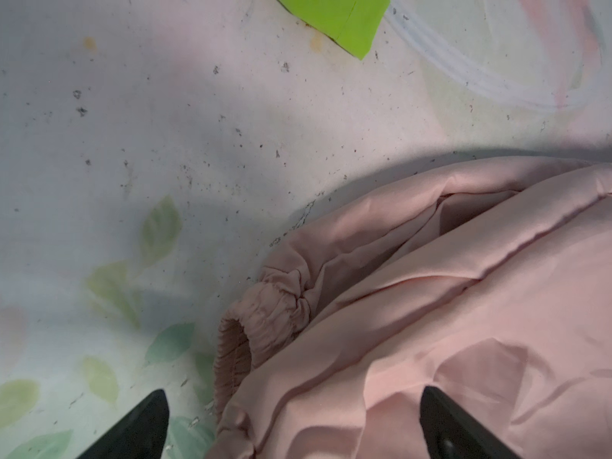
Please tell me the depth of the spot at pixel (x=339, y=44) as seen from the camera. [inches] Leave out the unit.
6
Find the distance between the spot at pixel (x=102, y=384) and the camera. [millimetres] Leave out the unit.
112
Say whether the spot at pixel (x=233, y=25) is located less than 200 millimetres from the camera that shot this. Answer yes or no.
Yes.
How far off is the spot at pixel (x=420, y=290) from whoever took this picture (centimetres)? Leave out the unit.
13
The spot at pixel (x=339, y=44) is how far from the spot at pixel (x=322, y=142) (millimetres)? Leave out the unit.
52
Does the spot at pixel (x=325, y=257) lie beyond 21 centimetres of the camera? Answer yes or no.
No.
